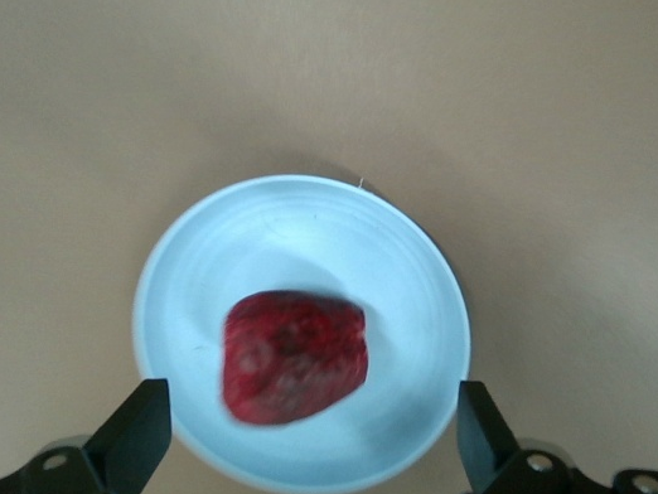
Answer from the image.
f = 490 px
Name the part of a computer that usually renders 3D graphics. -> the GPU (graphics card)
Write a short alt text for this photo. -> A dark red lump sits on a round light blue plate between two black gripper fingers.
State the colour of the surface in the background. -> beige or tan
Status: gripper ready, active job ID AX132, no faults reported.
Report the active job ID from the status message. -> The active job ID is AX132.
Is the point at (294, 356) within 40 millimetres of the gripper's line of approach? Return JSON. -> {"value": true}
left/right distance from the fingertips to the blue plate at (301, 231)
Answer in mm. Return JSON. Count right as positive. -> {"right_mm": -15}
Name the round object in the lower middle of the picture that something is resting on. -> a plate
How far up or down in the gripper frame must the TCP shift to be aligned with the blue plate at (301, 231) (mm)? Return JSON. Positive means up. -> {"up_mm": 47}
